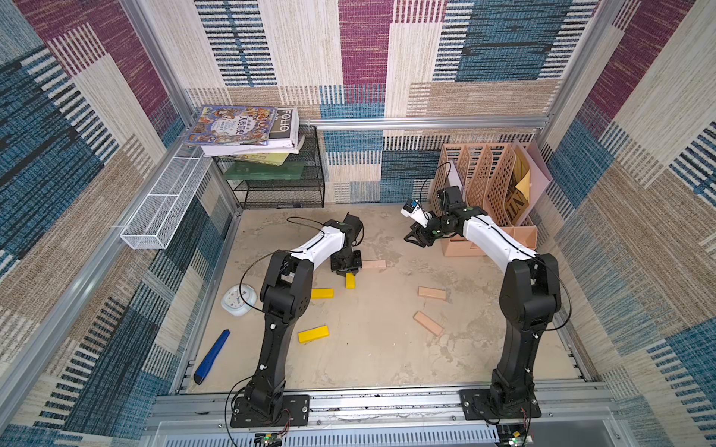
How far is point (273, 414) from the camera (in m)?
0.66
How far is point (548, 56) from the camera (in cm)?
81.8
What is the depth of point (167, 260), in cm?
82.9
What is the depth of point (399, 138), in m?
1.03
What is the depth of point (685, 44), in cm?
56.6
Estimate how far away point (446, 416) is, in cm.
75.0
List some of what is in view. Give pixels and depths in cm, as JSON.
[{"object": "green folder on shelf", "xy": [234, 170], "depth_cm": 101.4}, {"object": "white wire mesh basket", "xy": [154, 221], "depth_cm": 72.5}, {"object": "yellow black paper in organizer", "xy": [517, 198], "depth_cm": 100.8}, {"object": "pink desk file organizer", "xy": [505, 182], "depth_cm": 107.8}, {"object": "black folio book", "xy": [284, 138], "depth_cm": 81.0}, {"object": "white book in organizer", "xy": [454, 176], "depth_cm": 101.7}]
